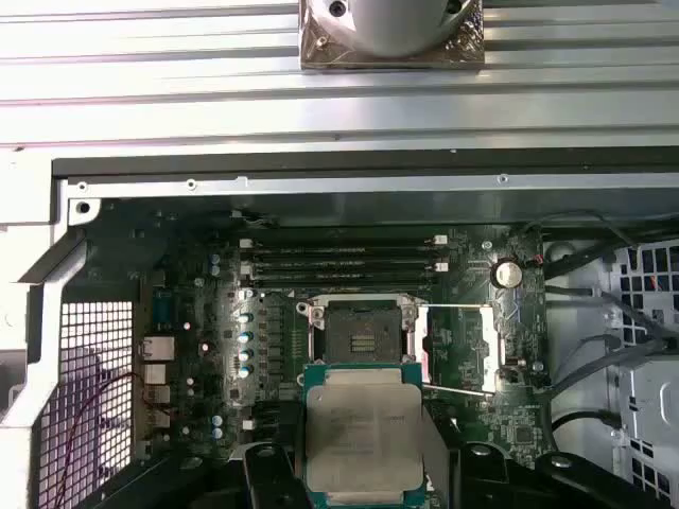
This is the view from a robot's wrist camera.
Input: What's the camera depth reading for the cpu cover at <458, 346>? Spell it out.
Output: three hundred twenty-five millimetres
Input: What distance separates the thin metal lever at <473, 392> from the camera? Spell it out.
Output: three hundred millimetres
Input: Would you say pixel <528, 460> is behind pixel <500, 177>, depth-wise, from the camera's view? Yes or no?
Output: yes
Input: Camera distance of pixel <591, 183>? Spell it out.
Output: one hundred eighty-three millimetres
Input: Out of pixel <234, 158> and pixel <457, 332>, which is closer in?
Output: pixel <234, 158>
Input: Distance of the cpu cover at <458, 346> relative to the thin metal lever at <473, 392>? Spell it out.
Output: thirty-eight millimetres
Input: How far does pixel <239, 439> lie from the point of view of this shot? Spell it out.
Output: three hundred eighteen millimetres
